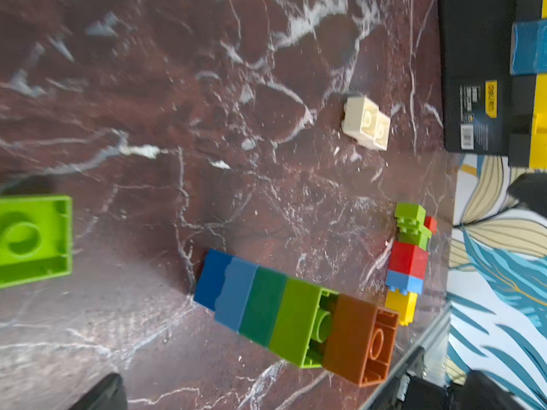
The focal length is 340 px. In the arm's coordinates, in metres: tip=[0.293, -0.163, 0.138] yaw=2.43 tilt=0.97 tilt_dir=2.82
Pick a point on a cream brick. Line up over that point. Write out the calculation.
Cream brick: at (366, 124)
Where the gripper would land: (94, 278)
Gap right in the picture ≈ 0.243 m
Gap up in the picture ≈ 0.076 m
Picture right, in the arm's axes = (cos(yaw), sin(yaw)) = (cos(2.43), sin(2.43)) = (-0.757, 0.653)
Picture up, in the arm's axes = (-sin(yaw), cos(yaw)) = (-0.653, -0.757)
Move = gap right × picture right + gap up × picture up = 0.243 × (-0.757, 0.653) + 0.076 × (-0.653, -0.757) = (-0.234, 0.101) m
New position = tip + move = (0.293, -0.163) + (-0.234, 0.101) = (0.059, -0.062) m
Length of the move = √((-0.234)² + 0.101²) = 0.255 m
Lined up already (within 0.02 m)? 0.255 ≥ 0.02, so no
